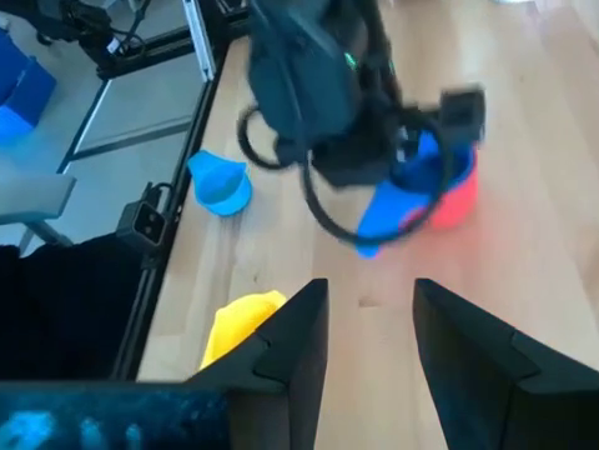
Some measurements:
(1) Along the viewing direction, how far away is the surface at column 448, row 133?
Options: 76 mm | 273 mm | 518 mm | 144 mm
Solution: 273 mm
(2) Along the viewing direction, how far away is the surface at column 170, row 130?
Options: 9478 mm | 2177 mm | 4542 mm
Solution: 2177 mm
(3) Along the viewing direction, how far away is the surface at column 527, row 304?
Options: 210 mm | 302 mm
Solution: 302 mm
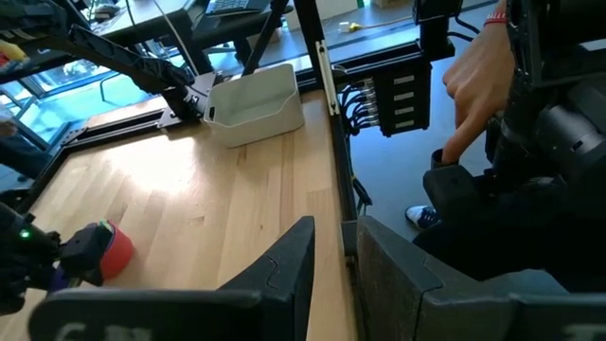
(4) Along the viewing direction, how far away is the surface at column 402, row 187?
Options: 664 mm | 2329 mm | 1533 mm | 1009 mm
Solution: 1533 mm
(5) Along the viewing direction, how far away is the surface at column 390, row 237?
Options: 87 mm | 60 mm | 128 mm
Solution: 87 mm
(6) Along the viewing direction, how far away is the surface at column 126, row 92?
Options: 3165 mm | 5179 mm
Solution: 3165 mm
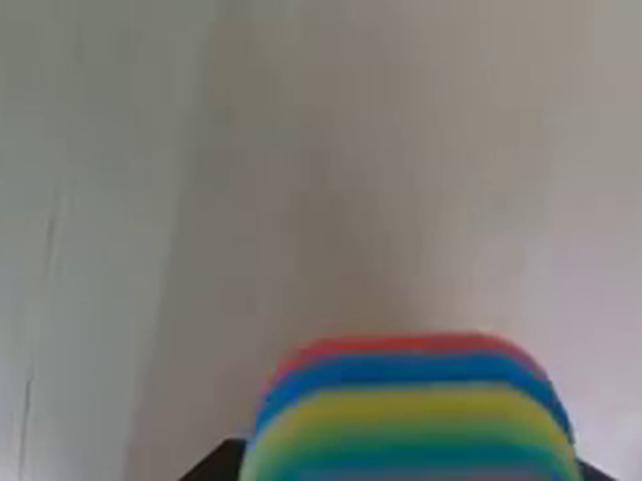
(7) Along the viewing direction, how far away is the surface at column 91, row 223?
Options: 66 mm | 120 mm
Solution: 120 mm
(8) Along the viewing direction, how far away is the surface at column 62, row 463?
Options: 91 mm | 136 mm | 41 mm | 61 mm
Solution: 136 mm
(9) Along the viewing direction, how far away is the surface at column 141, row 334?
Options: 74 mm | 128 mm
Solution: 128 mm
